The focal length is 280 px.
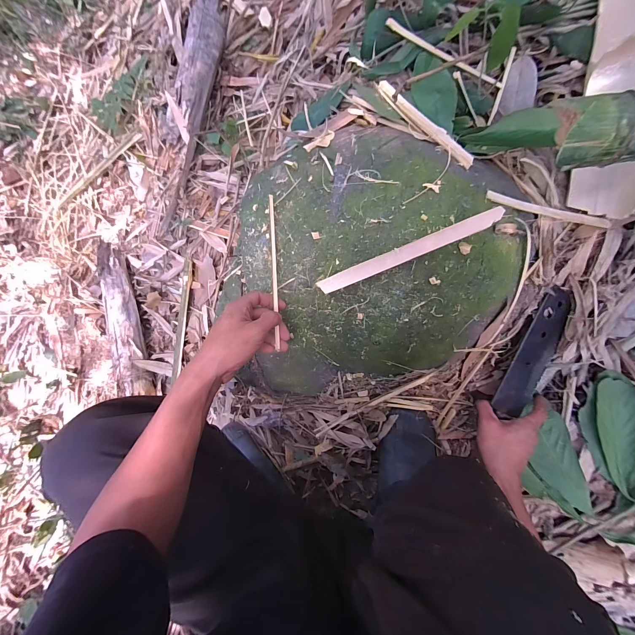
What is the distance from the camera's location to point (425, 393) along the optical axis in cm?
51.1

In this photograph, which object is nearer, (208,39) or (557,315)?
(557,315)

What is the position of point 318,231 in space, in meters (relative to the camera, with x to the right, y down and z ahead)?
(0.001, -0.120, 0.396)

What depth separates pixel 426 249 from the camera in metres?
0.36

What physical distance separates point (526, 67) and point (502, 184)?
19.6cm

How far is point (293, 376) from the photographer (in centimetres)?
47.5

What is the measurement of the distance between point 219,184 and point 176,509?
784mm

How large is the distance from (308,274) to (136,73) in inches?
38.85

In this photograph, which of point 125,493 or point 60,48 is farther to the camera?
point 60,48

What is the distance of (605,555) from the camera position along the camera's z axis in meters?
0.43

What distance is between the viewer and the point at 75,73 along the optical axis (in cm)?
99.4

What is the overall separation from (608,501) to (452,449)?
0.22m

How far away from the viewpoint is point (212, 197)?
0.81 meters

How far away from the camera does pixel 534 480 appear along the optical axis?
46.7 cm

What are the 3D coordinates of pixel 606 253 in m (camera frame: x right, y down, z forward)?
(0.427, -0.095, 0.420)

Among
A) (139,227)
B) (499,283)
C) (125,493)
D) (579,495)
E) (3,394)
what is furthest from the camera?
(3,394)

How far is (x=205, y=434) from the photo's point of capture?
0.39m

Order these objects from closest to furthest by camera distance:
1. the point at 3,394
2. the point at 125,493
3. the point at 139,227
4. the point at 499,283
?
the point at 125,493
the point at 499,283
the point at 139,227
the point at 3,394

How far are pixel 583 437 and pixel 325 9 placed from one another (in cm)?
101.0

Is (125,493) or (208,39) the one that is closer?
(125,493)

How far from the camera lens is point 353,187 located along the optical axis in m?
0.39

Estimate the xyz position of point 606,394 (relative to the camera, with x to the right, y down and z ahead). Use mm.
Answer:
(433, 115, 426)

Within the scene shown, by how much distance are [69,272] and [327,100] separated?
103.7cm
